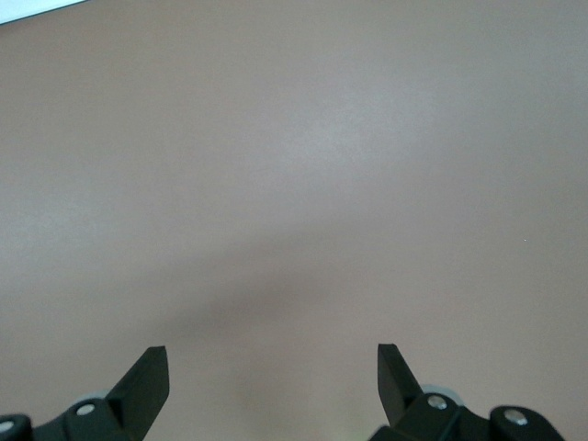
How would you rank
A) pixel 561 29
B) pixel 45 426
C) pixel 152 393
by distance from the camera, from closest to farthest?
pixel 45 426 < pixel 152 393 < pixel 561 29

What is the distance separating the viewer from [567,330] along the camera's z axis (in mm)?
631

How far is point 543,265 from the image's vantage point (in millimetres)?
628

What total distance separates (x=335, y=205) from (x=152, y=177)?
0.33 m

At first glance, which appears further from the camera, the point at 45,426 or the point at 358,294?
the point at 358,294

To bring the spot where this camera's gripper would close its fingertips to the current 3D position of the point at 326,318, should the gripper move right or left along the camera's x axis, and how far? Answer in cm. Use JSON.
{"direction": "right", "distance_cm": 6.6}

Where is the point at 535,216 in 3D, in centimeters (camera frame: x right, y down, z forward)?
(42.1, -1.0, 62.1)

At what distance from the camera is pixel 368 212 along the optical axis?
0.63 metres

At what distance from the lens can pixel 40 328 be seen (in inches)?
25.25

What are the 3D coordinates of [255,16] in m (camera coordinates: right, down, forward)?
(-0.072, -0.364, 0.624)

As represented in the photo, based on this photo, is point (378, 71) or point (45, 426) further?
point (378, 71)

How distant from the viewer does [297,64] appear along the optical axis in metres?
0.62

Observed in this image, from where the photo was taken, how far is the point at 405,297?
63.4cm

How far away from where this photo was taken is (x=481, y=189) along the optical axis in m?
0.62

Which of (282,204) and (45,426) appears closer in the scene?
(45,426)

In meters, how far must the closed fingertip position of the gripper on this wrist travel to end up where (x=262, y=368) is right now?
0.53

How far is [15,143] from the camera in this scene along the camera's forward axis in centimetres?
62.4

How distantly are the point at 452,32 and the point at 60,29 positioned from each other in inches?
27.34

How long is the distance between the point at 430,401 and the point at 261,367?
23.25 inches

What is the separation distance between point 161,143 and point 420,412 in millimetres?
619

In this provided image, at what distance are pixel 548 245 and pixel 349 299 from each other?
0.37 meters

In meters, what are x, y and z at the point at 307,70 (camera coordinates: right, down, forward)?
(0.019, -0.265, 0.619)

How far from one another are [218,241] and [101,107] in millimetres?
313

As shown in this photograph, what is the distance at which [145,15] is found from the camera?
2.055 ft

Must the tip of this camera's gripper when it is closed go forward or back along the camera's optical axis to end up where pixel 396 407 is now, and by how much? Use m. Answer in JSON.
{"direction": "back", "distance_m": 0.042}

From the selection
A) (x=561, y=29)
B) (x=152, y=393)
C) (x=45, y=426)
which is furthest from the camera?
(x=561, y=29)

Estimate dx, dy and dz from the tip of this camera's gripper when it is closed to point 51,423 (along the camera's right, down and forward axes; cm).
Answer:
(-6.3, 0.1, -5.8)
